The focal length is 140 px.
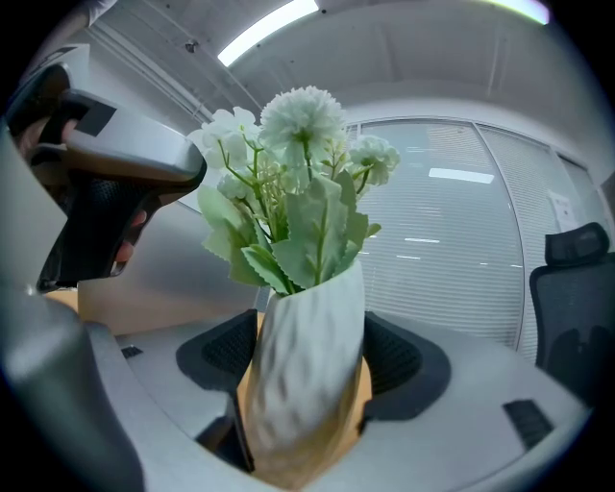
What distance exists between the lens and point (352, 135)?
109.4 centimetres

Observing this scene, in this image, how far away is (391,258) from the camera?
2.270 ft

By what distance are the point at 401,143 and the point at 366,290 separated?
42.19 inches

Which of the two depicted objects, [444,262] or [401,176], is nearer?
[444,262]

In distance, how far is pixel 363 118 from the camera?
1090mm

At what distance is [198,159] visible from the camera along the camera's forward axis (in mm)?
61

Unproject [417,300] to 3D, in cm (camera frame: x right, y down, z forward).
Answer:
(51.9, 27.3, 57.6)

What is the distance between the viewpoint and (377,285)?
68.7 centimetres

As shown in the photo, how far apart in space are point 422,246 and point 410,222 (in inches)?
5.69

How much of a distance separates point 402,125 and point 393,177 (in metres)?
0.616

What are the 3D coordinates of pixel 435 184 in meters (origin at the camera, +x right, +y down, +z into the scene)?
(0.756, -0.355, 0.670)

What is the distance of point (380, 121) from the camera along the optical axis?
98.4cm

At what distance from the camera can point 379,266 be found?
0.710 m

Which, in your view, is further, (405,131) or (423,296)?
(405,131)

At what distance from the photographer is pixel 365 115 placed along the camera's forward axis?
109.5 cm

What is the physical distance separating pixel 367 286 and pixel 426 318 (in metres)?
0.331
